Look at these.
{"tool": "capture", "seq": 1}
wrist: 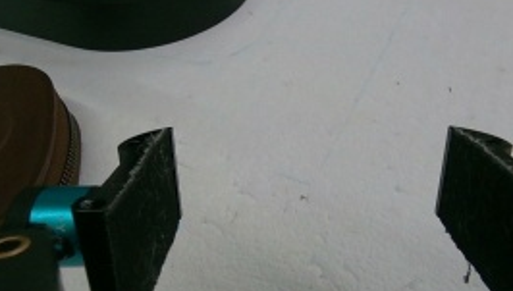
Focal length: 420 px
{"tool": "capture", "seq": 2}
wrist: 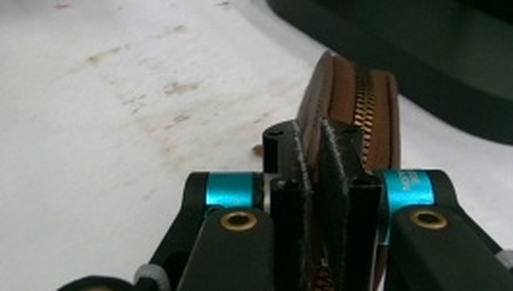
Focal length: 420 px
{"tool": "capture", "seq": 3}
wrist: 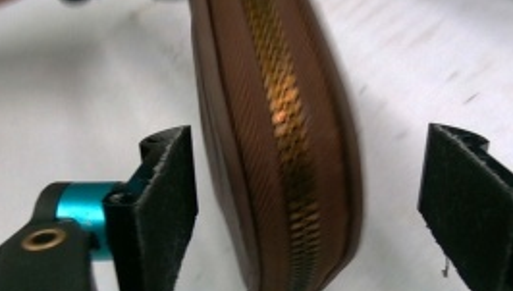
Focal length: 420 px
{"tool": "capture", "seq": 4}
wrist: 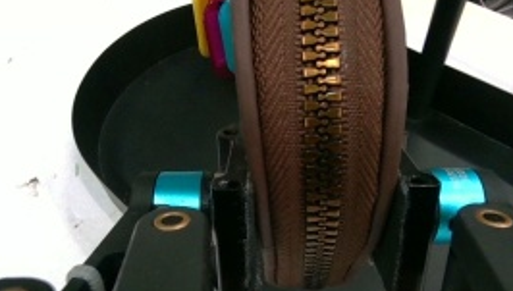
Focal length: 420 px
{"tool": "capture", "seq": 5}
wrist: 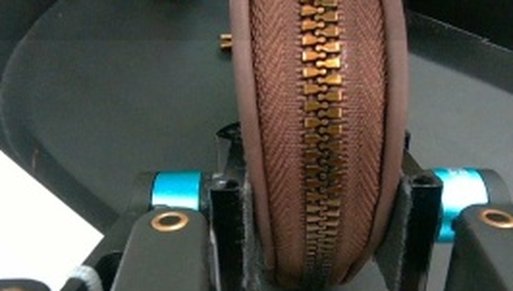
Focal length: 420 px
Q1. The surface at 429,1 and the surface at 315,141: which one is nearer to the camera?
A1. the surface at 315,141

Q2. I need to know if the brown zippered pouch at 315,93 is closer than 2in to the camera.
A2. no

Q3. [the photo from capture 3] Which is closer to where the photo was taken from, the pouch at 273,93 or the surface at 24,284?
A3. the surface at 24,284

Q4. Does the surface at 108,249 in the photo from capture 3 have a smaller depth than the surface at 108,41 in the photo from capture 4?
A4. yes

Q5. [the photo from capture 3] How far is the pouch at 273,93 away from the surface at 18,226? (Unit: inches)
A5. approx. 6.4in

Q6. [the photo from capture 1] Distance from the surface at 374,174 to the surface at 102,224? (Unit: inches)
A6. approx. 5.1in

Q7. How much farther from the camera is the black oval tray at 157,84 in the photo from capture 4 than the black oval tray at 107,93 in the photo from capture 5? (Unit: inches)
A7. 3.1in

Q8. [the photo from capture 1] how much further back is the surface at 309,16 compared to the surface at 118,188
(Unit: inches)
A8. approx. 7.3in

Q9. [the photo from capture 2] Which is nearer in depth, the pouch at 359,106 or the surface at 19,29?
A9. the pouch at 359,106

